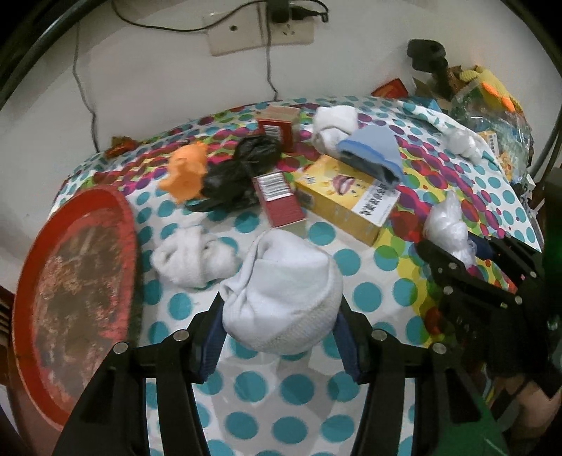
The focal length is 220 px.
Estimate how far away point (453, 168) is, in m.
0.225
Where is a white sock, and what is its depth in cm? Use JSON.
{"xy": [284, 298], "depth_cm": 8.5}
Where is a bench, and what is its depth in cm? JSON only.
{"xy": [369, 294], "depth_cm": 15.6}
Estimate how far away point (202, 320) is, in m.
0.086
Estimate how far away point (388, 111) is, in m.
0.311
